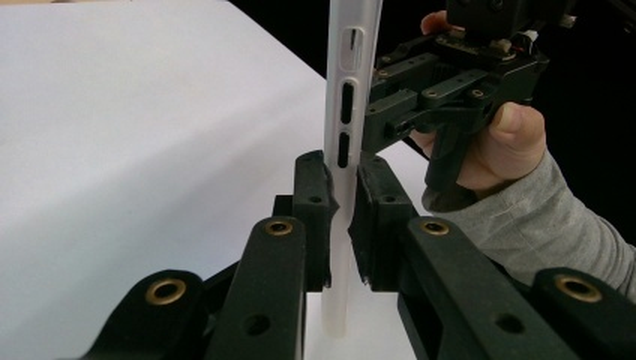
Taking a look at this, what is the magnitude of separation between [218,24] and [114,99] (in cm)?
24.3

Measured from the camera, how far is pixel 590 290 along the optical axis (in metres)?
0.06

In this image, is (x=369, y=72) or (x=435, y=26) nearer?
(x=369, y=72)

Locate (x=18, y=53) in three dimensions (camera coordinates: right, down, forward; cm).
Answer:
(-25.3, -10.7, 27.4)

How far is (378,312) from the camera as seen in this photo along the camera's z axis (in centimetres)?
29.6

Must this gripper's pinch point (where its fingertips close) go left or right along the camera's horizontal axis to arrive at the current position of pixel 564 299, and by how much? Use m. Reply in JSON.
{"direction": "right", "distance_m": 0.034}

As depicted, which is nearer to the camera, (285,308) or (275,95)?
(285,308)

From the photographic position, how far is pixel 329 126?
0.325ft

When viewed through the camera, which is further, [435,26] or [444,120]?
[435,26]

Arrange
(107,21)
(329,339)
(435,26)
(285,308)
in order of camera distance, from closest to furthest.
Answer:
(285,308) → (435,26) → (329,339) → (107,21)

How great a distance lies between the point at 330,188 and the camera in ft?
0.34

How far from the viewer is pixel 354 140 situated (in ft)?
0.33

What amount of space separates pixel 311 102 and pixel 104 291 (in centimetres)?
35.4

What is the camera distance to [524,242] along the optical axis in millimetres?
269

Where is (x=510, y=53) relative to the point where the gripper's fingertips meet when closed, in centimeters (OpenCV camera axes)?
(10.3, -7.6, 7.7)

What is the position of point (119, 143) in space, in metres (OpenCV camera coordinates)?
(-0.165, -0.031, 0.270)

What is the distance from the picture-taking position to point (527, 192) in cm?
24.9

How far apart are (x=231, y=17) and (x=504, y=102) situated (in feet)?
1.52

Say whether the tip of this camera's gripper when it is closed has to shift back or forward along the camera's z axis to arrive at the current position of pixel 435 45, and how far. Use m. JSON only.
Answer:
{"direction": "forward", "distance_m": 0.094}

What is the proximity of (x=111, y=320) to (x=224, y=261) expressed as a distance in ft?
0.68

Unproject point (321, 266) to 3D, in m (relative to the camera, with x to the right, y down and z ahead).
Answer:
(0.001, 0.023, 0.085)

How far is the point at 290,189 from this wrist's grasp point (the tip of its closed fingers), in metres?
0.23

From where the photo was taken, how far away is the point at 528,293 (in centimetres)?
6.3

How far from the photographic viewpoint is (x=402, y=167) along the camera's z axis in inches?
19.36

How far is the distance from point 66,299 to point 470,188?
29.2 centimetres

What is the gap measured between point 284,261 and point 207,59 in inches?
16.04

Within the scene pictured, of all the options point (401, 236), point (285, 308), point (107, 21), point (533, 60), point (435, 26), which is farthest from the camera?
point (107, 21)
